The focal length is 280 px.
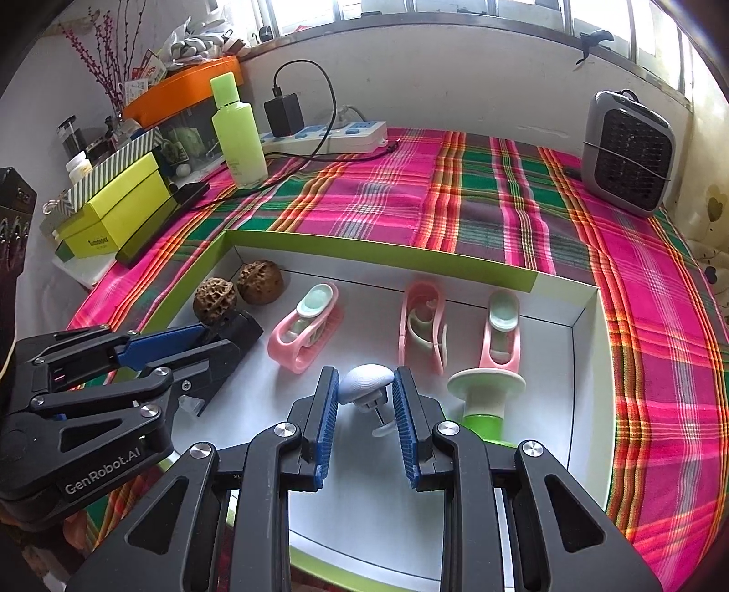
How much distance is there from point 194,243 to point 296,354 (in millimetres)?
207

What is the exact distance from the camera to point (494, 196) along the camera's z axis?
0.23m

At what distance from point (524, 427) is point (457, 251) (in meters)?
0.12

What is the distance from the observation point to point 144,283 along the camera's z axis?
8.99 inches

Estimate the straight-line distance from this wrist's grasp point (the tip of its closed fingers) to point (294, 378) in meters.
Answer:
0.04

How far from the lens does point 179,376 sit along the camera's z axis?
0.327 feet

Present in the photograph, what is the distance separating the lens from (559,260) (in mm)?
169

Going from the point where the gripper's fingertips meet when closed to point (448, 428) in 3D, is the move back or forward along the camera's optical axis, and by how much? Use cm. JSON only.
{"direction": "back", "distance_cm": 5.1}

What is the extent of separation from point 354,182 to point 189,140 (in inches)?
16.11

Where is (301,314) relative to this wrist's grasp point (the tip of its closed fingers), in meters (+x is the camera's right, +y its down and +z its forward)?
(-0.032, -0.032, 0.010)

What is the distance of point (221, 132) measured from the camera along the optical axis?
25.4 centimetres

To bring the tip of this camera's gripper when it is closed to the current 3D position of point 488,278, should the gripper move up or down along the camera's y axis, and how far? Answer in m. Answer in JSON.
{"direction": "up", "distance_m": 0.050}

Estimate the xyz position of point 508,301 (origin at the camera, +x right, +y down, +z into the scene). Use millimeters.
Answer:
(73, -2, 126)

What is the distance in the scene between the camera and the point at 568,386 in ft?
0.37

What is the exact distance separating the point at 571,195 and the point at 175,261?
1.396 ft

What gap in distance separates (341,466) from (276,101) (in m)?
0.44

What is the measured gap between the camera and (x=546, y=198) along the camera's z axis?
222 millimetres

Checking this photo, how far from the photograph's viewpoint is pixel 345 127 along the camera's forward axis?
0.34m

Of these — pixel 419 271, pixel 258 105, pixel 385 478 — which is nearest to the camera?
pixel 385 478

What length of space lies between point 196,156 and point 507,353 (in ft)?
1.99

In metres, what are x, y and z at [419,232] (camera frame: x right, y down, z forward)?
(0.043, -0.055, 0.203)

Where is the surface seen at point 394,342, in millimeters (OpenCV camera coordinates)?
(17, 19, 147)

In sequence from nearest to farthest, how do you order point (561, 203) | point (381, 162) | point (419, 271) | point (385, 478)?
point (385, 478), point (419, 271), point (561, 203), point (381, 162)

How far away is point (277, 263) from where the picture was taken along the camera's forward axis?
0.19 meters

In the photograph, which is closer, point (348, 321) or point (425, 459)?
point (425, 459)

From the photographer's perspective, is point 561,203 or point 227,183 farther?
point 227,183

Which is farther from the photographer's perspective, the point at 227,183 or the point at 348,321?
the point at 227,183
